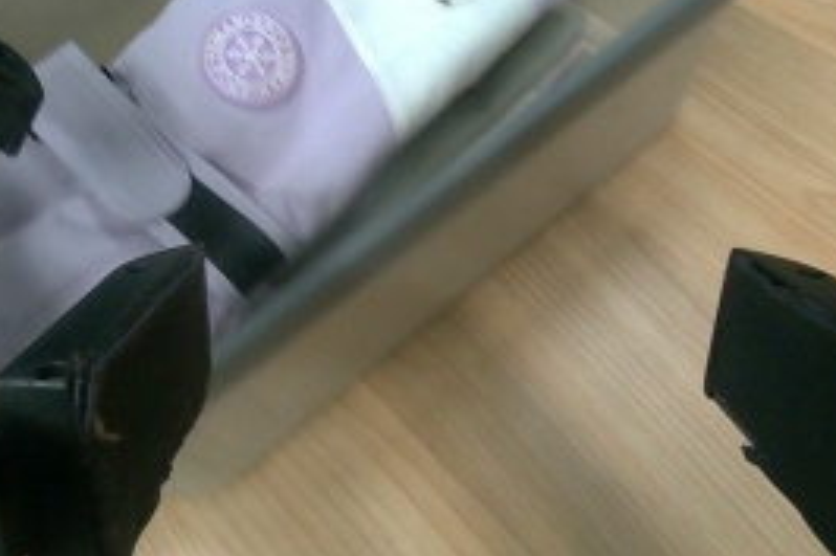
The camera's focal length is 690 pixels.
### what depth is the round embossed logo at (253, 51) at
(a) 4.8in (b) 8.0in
b

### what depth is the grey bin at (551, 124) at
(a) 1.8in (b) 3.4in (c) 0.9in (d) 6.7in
d

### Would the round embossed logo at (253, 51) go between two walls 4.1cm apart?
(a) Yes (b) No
a

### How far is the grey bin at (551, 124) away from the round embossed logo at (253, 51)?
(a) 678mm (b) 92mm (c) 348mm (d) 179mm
b

